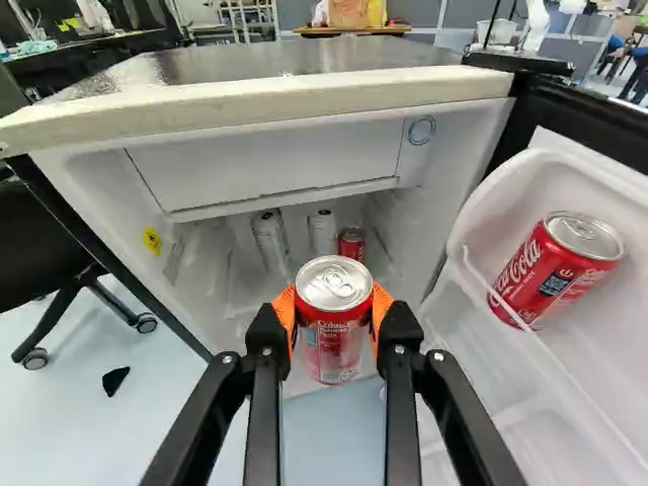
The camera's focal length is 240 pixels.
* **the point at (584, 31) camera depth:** 229.2 cm
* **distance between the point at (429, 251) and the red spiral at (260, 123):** not in this picture
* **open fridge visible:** yep
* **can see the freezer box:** yep
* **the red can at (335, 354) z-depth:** 17.8 cm
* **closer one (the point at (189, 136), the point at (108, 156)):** the point at (189, 136)
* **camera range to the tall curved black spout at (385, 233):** not found
